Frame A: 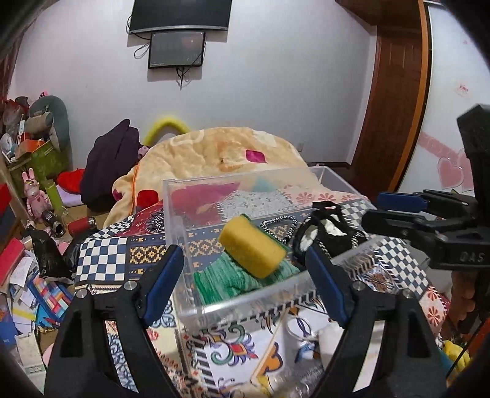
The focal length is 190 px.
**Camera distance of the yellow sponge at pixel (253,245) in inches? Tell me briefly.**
I'd estimate 6.5 inches.

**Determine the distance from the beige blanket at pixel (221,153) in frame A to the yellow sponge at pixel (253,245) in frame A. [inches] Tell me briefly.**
They're about 24.0 inches apart.

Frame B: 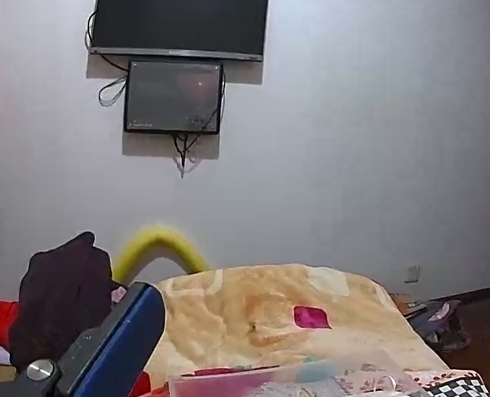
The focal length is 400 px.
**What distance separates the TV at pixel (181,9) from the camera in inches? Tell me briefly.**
Close to 58.6 inches.

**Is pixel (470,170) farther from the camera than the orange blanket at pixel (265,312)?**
yep

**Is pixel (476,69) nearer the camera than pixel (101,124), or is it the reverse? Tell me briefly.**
Pixel (101,124).

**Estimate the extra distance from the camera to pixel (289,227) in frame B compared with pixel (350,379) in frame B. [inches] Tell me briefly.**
Pixel (289,227) in frame B is farther by 53.5 inches.

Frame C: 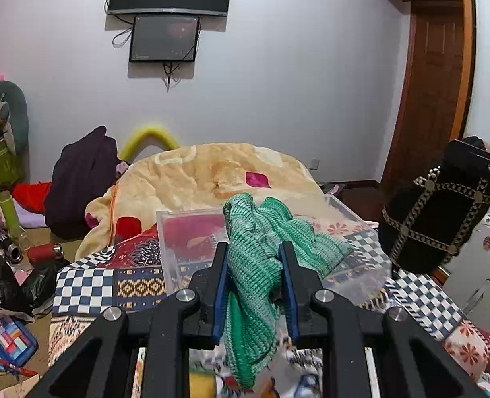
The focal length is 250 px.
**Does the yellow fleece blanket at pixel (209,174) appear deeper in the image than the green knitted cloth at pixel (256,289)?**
yep

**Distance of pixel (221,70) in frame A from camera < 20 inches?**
nope

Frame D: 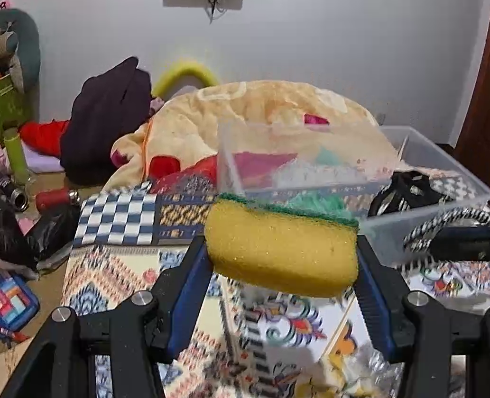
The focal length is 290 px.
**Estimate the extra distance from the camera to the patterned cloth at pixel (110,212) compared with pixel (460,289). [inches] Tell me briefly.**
The patterned cloth at pixel (110,212) is farther by 2.8 inches.

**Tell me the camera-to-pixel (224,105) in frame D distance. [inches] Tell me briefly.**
31.4 inches from the camera.

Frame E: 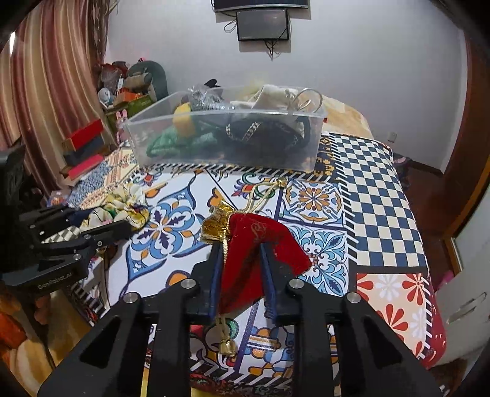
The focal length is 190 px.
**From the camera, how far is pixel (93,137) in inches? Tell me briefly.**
The depth is 34.6 inches.

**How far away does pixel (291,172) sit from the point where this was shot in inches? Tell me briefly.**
It's about 8.5 inches away.

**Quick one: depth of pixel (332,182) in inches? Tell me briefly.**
Pixel (332,182) sits about 7.8 inches away.

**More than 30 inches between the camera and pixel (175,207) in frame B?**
yep

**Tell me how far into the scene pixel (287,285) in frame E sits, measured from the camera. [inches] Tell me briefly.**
The depth is 2.9 inches.

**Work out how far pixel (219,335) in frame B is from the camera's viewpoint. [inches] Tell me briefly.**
It's roughly 34.3 inches from the lens.

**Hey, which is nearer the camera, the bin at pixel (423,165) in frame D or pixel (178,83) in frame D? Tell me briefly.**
the bin at pixel (423,165) in frame D

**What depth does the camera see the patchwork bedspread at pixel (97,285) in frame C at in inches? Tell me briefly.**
I'd say 10.0 inches.

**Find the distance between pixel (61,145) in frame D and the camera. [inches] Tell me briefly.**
Roughly 27.6 inches.

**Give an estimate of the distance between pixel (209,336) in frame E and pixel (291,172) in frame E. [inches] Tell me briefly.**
Around 7.4 inches, point to point.

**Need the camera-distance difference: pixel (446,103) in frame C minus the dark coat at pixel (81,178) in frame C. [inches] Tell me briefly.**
28.6 inches, approximately.

